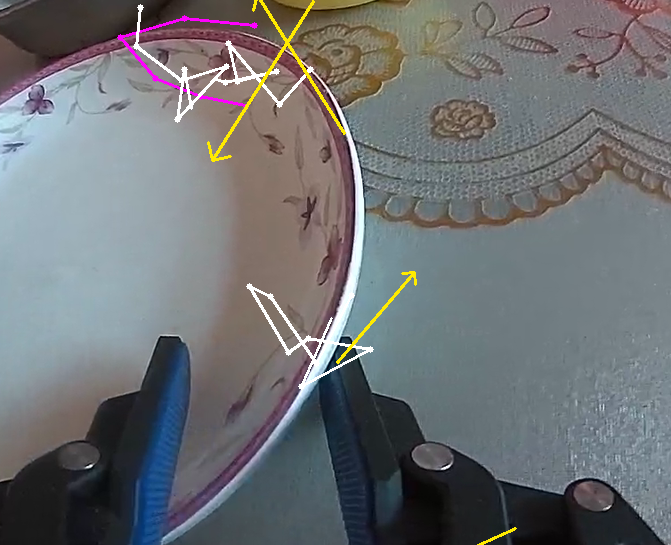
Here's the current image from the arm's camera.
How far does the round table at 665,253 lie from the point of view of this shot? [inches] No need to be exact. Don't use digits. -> Five inches.
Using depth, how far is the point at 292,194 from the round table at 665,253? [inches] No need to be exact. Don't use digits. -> Four inches.
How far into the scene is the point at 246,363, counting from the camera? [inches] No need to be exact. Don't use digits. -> Five inches.
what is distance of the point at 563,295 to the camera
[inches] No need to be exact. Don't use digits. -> Five inches.
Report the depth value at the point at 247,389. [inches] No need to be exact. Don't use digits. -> Five inches.
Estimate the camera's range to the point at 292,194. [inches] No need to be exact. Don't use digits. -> Six inches.
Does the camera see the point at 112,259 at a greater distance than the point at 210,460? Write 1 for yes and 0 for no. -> 1
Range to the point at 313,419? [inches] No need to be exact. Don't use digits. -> Five inches.
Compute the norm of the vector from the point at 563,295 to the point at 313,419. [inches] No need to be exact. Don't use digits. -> Three inches.
